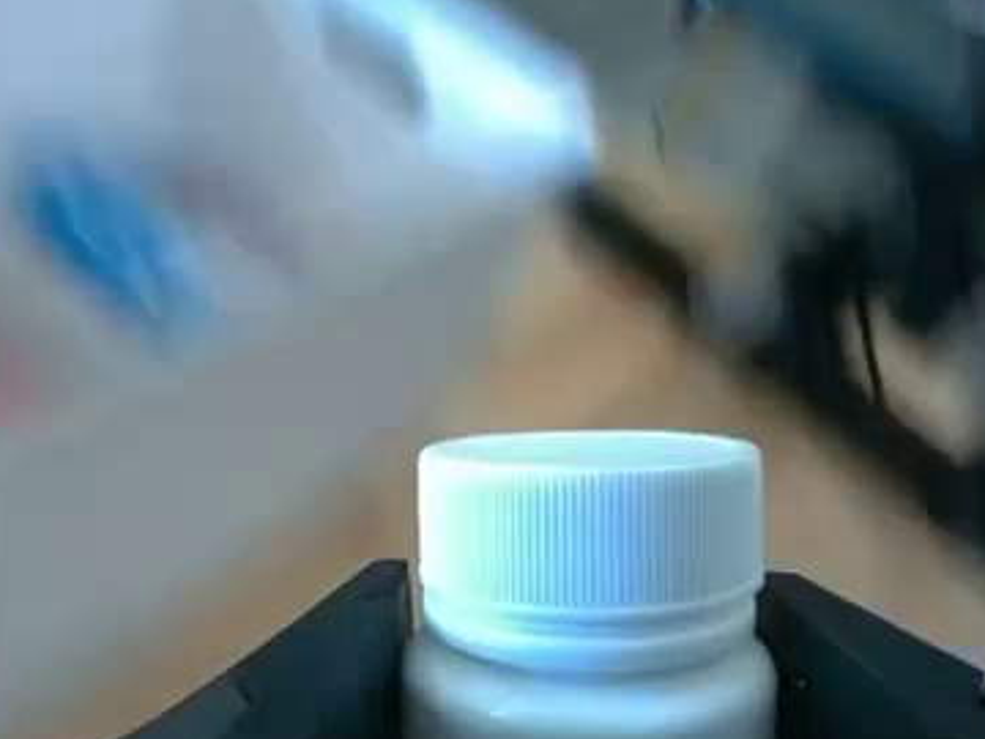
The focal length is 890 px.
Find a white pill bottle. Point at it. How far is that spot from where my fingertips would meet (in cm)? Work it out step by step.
Where the fingertips would meet: pixel (580, 601), depth ≈ 11.0 cm
White pill bottle: pixel (589, 674), depth ≈ 8.1 cm
Forward = object depth - fingertip depth = 8.1 - 11.0 = -2.9 cm
Right of the fingertips ≈ -0.2 cm
Down from the fingertips ≈ 0.2 cm
Straight-line distance = √(forward² + right² + down²) = √((-2.9)² + (-0.2)² + 0.2²) = 2.9 cm
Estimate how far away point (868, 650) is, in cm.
8.0
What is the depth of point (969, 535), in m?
0.597
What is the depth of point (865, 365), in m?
0.616
